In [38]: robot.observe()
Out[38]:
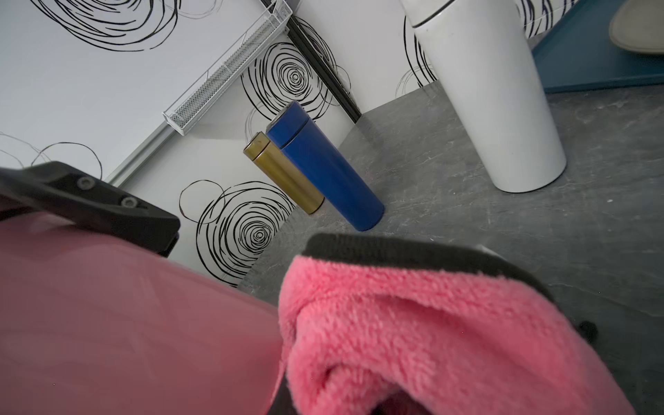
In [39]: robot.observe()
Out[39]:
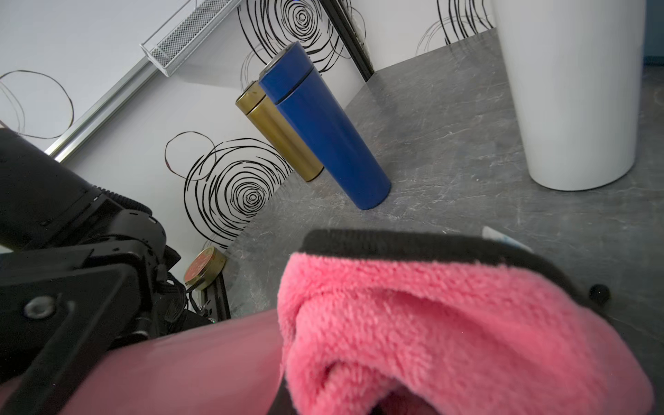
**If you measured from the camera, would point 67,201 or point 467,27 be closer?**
point 67,201

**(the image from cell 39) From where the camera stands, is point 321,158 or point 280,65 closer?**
point 280,65

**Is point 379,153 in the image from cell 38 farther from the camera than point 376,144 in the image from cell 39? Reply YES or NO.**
YES

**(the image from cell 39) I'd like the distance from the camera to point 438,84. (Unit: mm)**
451

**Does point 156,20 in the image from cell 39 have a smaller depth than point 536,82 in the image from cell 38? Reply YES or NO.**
NO

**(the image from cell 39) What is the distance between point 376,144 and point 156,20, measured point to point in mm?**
561

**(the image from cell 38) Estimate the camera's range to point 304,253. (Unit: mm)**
62

